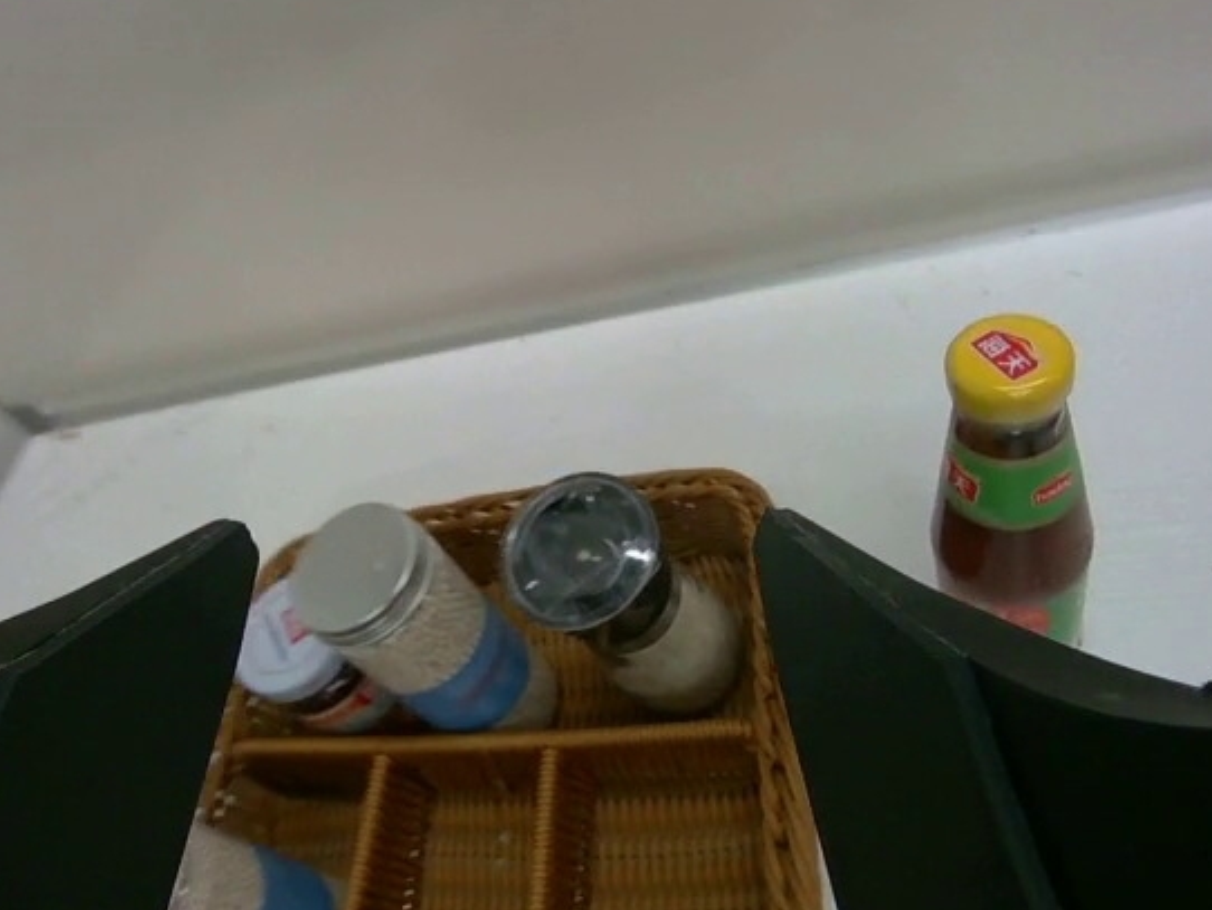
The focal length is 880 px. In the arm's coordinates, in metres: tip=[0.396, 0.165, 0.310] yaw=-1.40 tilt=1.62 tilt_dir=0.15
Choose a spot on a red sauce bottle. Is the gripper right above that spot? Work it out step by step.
Red sauce bottle: at (1014, 484)
Spot straight below the gripper: (777, 887)
Gap right in the image ≈ 0.106 m
Gap up in the image ≈ 0.078 m
Image right, in the arm's axes = (cos(yaw), sin(yaw)) = (cos(-1.40), sin(-1.40)) = (0.170, -0.985)
Image up, in the arm's axes = (-sin(yaw), cos(yaw)) = (0.985, 0.170)
Move = gap right × image right + gap up × image up = 0.106 × (0.170, -0.985) + 0.078 × (0.985, 0.170) = (0.095, -0.091) m
New position = tip + move = (0.396, 0.165) + (0.095, -0.091) = (0.491, 0.074) m
Length of the move = √(0.095² + (-0.091)²) = 0.132 m
Lined up (within 0.02 m)? 0.132 ≥ 0.02, so no
